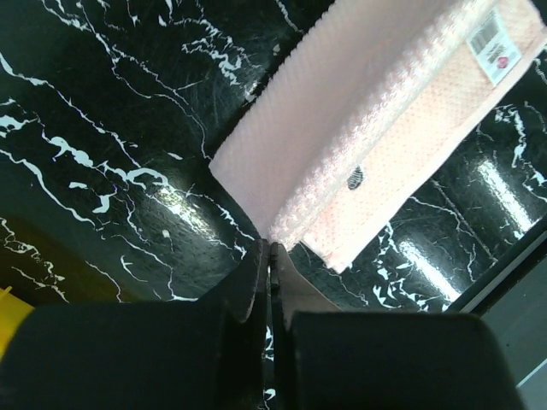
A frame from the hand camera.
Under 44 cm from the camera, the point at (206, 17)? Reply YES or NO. YES
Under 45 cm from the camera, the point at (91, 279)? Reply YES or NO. YES
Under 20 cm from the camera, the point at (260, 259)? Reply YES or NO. YES
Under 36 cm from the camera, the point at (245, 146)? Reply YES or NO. YES
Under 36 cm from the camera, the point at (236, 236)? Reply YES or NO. YES
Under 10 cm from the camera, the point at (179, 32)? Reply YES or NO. NO
